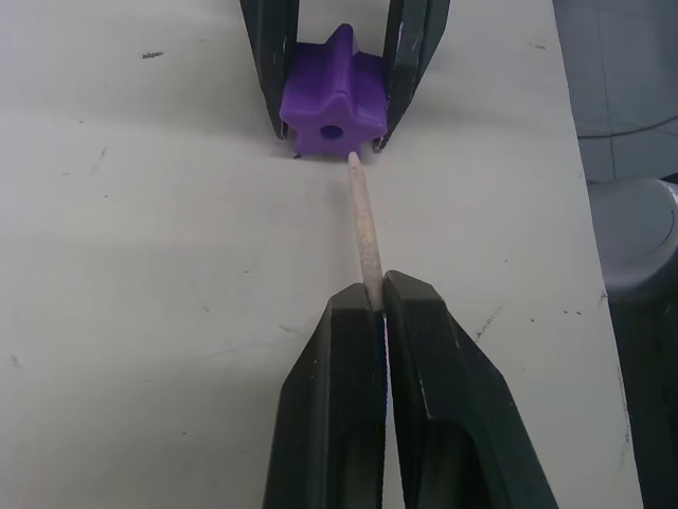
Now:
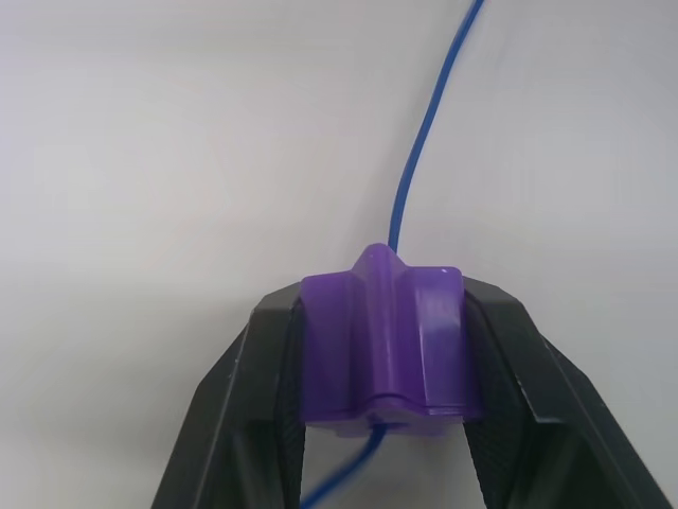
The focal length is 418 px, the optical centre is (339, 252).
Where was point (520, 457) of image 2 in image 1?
on the gripper
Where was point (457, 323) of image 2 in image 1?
moved
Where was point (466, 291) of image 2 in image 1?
on the gripper
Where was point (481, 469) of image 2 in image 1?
on the gripper
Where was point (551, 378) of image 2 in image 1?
on the gripper
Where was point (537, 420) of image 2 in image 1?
on the gripper
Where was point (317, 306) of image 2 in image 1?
moved
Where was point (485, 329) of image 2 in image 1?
on the gripper
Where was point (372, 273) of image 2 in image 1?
moved
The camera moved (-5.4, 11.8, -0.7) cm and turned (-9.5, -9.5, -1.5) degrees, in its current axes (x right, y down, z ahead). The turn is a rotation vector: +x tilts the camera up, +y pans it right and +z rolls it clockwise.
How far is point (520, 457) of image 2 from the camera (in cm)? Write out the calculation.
Match in image 1: it moves with the camera, so can't triangulate
Depth by eye ~ 6.0 cm
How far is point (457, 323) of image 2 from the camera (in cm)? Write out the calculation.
Match in image 1: it moved, so can't triangulate
Depth by eye ~ 7.7 cm
